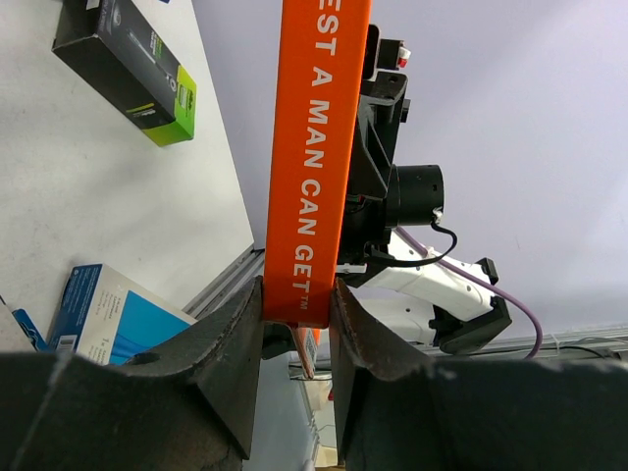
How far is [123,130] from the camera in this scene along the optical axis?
1.569 feet

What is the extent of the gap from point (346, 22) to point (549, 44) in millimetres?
797

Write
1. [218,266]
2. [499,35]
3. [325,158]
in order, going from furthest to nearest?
1. [499,35]
2. [218,266]
3. [325,158]

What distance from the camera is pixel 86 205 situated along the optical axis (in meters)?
0.402

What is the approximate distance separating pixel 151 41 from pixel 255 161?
0.403 metres

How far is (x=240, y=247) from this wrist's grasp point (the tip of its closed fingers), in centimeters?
64.5

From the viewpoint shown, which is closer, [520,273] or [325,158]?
[325,158]

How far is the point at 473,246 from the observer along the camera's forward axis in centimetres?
84.1

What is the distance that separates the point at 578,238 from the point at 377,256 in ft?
2.115

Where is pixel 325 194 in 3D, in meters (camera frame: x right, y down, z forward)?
(0.004, -0.015, 0.126)

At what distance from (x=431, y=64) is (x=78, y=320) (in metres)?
0.732

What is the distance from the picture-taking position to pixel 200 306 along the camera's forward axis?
586mm

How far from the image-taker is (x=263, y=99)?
2.684 ft

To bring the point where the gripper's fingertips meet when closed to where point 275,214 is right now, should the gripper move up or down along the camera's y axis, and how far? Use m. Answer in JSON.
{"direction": "up", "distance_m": 0.025}

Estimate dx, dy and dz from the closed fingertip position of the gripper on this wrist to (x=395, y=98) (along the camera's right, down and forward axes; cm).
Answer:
(6.2, -11.3, 11.3)

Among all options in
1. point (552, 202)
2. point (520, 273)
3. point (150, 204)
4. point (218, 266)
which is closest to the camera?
point (150, 204)

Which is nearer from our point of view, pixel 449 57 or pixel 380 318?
pixel 380 318

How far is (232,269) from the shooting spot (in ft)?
2.386

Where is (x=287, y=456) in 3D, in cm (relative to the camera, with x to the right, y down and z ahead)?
(-5.3, 47.9, 84.4)

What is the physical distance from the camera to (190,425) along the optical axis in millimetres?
51

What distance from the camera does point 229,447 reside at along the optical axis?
0.220ft

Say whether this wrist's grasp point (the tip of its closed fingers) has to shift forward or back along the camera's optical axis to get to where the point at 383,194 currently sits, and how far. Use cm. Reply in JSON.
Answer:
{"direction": "forward", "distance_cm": 10.3}

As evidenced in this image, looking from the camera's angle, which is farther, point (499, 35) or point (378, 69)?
point (499, 35)

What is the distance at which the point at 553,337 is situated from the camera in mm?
846

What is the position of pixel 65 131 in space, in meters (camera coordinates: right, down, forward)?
(-0.252, -0.110, 0.389)

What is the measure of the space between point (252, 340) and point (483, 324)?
471 mm

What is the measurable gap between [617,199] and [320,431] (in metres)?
0.934
